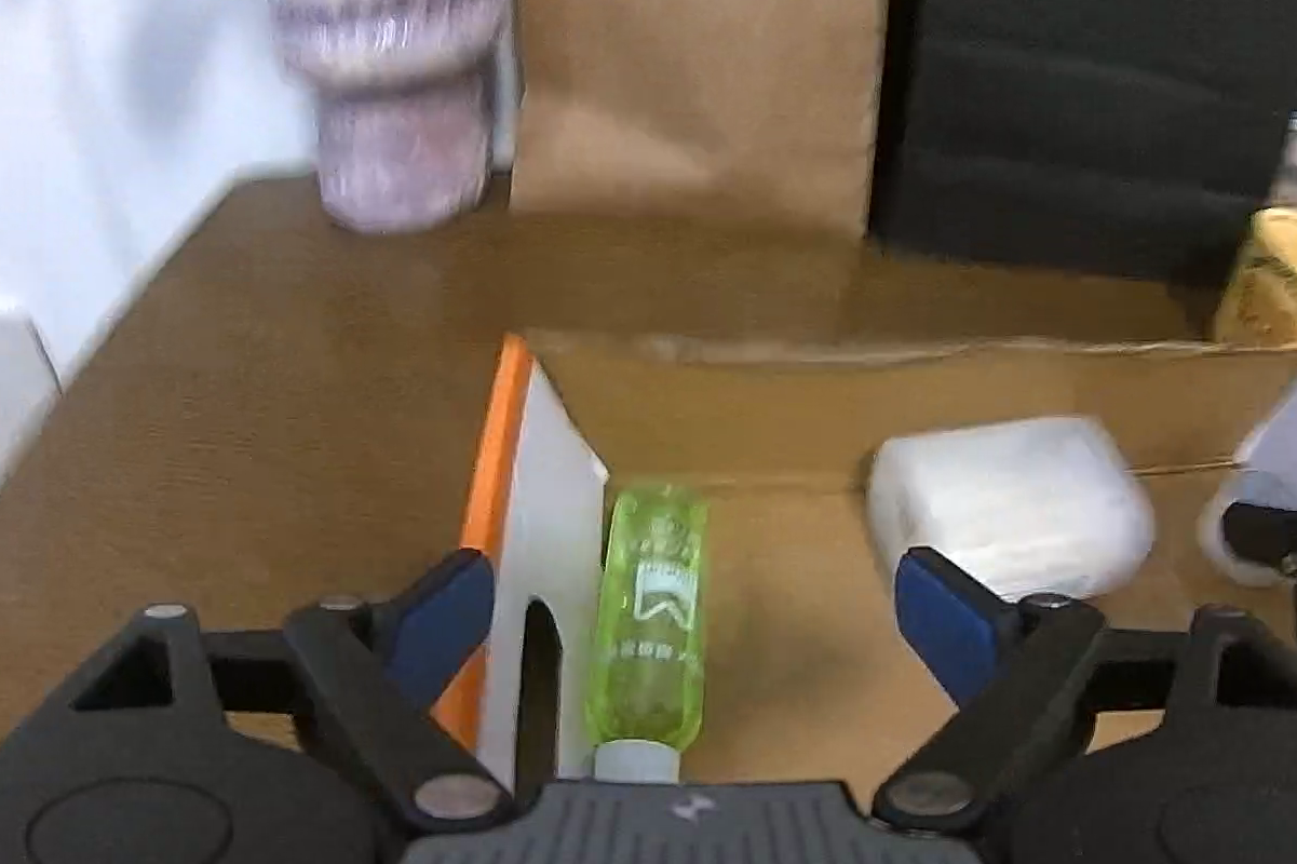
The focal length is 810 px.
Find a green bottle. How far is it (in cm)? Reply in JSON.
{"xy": [644, 683], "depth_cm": 20.6}
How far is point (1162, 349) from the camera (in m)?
0.272
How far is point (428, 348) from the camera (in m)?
0.359
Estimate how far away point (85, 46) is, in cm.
45.5
